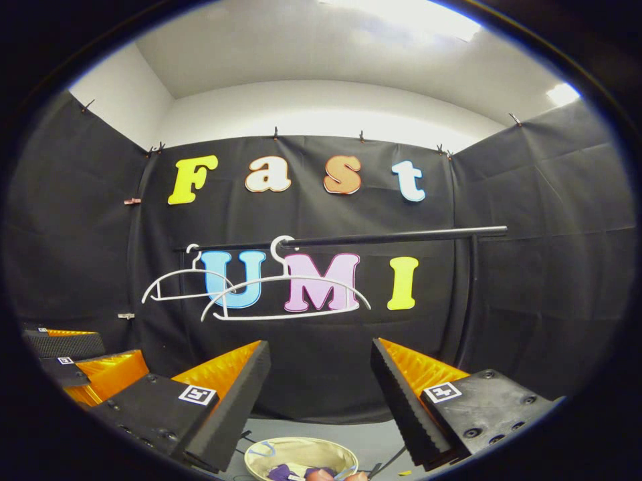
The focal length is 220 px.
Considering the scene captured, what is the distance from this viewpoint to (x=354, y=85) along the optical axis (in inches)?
58.01

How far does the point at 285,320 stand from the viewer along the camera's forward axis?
903 mm

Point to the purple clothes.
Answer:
(280, 472)

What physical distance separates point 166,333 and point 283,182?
1.10m

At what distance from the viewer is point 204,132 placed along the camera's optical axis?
114.4cm

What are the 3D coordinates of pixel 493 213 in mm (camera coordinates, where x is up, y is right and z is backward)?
(161, 867, -806)

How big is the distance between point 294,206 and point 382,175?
1.636 feet

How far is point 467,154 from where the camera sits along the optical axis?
1.00 meters

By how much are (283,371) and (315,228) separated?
820 mm

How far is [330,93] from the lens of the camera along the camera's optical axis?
4.672 feet

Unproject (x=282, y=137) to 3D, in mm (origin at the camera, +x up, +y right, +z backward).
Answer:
(650, -211, -1052)

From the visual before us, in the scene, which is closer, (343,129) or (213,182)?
(213,182)

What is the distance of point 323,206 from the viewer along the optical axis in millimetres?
1003

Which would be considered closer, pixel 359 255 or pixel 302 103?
pixel 359 255

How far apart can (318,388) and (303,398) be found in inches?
4.60

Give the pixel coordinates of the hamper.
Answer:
(263,451)

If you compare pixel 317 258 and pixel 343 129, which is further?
pixel 343 129

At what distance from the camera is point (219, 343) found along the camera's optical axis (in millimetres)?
850

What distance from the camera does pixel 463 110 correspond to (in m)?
1.58
